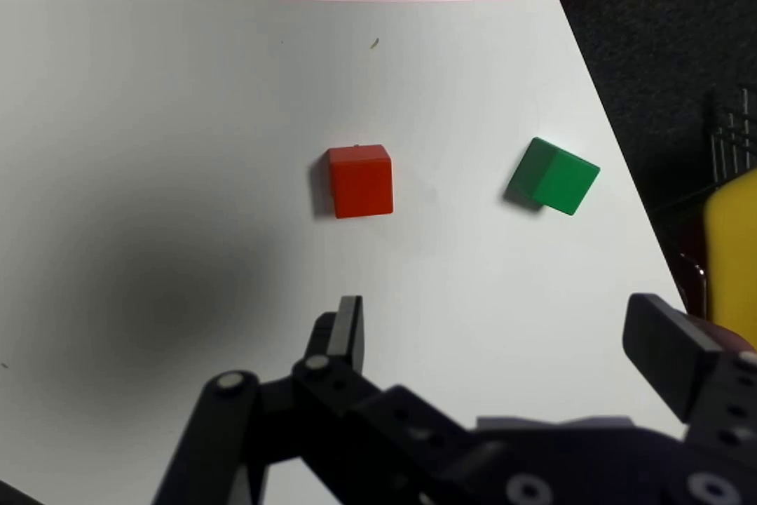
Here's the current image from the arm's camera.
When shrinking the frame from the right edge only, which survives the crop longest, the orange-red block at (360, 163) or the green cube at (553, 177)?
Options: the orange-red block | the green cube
the orange-red block
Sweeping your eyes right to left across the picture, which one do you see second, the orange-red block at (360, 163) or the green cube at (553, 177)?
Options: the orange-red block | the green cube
the orange-red block
